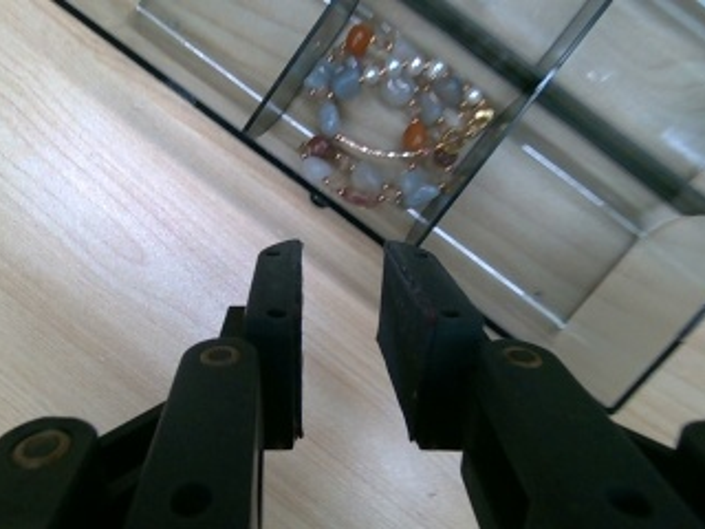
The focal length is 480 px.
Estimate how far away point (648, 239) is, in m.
0.152
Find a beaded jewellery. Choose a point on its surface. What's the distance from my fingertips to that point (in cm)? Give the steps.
Where the fingertips would meet: at (341, 292), depth ≈ 11.2 cm
Beaded jewellery: at (377, 60), depth ≈ 15.2 cm
Ahead = object depth - fingertip depth = 15.2 - 11.2 = 4.0 cm
Right of the fingertips ≈ 1.5 cm
Down from the fingertips ≈ -7.1 cm
Total distance = √(ahead² + right² + down²) = √(4.0² + 1.5² + (-7.1)²) = 8.3 cm
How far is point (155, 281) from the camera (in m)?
0.171
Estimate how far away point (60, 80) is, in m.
0.165
